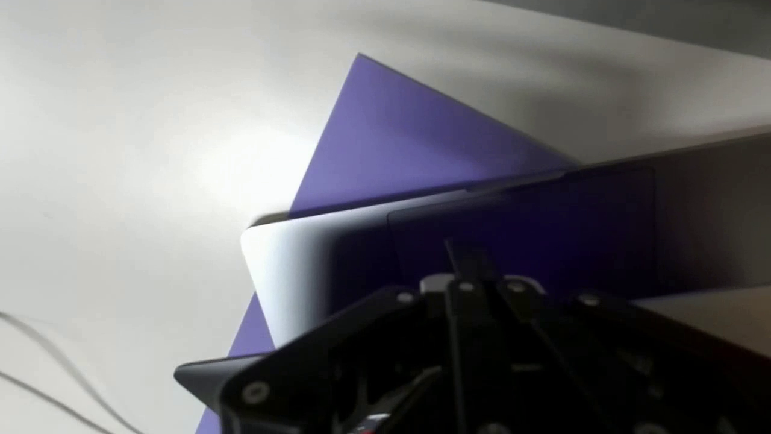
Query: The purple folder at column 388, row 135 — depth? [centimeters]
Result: 23.1
